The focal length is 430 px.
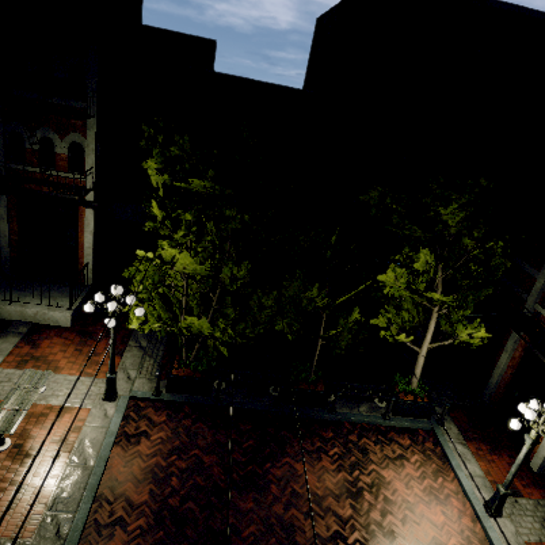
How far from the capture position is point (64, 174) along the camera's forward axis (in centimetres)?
1544

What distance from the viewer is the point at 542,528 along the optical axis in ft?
37.6

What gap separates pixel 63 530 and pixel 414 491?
28.5 ft

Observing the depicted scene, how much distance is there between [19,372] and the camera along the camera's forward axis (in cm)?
1305

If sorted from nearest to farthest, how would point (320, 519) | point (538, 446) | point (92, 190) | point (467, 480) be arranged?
1. point (320, 519)
2. point (467, 480)
3. point (538, 446)
4. point (92, 190)

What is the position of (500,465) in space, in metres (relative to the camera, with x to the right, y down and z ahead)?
(6.93, 5.83, 13.25)

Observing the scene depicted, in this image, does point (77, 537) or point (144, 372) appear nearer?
point (77, 537)

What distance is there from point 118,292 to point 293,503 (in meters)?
6.91

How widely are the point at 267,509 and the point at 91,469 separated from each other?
435cm

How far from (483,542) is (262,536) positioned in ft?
18.4

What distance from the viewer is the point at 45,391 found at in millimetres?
12565

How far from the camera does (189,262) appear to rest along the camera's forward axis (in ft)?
35.6

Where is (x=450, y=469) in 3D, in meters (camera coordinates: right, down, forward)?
(5.25, 5.79, 12.90)

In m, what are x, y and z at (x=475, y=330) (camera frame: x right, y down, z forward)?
(6.35, 1.78, 13.60)

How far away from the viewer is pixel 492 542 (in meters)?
10.8

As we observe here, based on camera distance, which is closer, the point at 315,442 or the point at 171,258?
the point at 171,258

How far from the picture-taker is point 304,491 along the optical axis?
1131 centimetres

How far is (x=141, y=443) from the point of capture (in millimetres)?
11710

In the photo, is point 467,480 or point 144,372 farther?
point 144,372

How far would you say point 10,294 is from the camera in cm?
1506

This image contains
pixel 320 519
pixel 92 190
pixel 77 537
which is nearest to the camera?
pixel 77 537

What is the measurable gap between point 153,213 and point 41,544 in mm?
7675

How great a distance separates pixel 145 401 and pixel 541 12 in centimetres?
2073
